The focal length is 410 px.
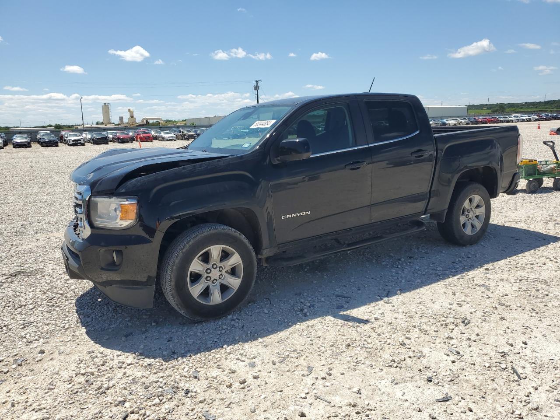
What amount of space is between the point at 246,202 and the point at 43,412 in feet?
6.95

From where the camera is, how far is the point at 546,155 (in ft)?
51.1

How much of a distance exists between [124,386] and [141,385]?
119mm

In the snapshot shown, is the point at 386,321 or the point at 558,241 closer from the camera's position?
the point at 386,321

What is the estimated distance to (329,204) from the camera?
4.20 meters

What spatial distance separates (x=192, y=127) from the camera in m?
71.1

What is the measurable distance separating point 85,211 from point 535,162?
910 cm

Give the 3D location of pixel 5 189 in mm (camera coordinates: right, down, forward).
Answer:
(-8201, -609, 12227)

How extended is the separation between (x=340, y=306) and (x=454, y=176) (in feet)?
8.03

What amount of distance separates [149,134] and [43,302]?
54.2m

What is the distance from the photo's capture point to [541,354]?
10.1 ft

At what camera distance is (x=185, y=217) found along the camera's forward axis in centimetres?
346

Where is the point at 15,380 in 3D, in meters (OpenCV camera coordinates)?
(-1.92, 1.23, 2.96)

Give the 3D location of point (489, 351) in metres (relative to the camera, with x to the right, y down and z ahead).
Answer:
(1.61, 1.09, 3.13)

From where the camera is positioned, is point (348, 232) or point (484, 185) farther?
point (484, 185)

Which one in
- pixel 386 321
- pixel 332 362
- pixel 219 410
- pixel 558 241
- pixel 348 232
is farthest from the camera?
pixel 558 241

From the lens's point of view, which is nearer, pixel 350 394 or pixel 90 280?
pixel 350 394

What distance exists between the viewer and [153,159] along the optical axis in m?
3.74

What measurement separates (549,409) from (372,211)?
8.03 feet

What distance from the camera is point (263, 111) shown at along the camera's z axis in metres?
4.55

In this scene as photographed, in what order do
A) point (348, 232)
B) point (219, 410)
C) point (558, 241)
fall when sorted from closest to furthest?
point (219, 410) < point (348, 232) < point (558, 241)

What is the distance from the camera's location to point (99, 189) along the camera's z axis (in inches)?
131

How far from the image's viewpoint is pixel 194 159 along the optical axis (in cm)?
368
